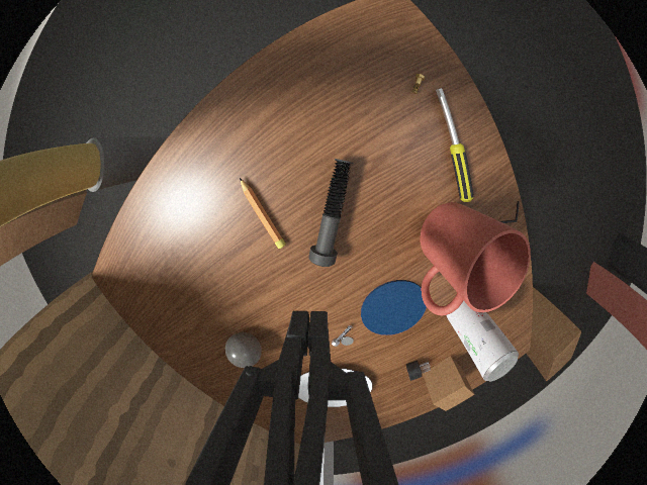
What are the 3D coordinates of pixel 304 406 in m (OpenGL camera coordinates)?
(-0.042, -0.371, -0.406)

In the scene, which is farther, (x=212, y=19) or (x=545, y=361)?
(x=545, y=361)

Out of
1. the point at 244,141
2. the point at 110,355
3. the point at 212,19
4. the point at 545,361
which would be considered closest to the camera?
the point at 244,141

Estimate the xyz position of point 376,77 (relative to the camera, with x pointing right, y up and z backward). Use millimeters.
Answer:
(58, 180, -191)

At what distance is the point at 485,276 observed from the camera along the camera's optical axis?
0.206 m

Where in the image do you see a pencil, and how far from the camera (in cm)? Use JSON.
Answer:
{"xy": [262, 214], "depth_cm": 24.0}

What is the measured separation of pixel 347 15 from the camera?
0.523 feet

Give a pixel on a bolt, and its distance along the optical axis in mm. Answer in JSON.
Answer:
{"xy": [331, 217], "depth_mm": 225}

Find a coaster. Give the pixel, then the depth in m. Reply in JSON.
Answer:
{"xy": [392, 307], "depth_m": 0.290}

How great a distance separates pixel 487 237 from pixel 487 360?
0.154m

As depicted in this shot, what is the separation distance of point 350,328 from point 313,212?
0.172 m

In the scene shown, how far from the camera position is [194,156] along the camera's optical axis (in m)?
0.224

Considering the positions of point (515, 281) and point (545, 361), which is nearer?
point (515, 281)

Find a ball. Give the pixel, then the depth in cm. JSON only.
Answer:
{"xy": [243, 350], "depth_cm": 27.4}

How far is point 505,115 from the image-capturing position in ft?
2.253

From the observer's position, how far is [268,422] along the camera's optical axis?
0.457 m

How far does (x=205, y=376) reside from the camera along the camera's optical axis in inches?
15.04

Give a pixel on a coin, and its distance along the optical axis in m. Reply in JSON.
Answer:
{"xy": [347, 341], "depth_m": 0.317}

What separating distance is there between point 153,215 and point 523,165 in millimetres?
1415

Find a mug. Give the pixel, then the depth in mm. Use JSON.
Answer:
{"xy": [459, 251], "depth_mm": 171}

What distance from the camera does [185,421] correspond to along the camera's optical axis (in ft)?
1.043

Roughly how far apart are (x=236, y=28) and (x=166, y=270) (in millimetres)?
1026

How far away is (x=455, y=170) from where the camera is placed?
0.216 meters
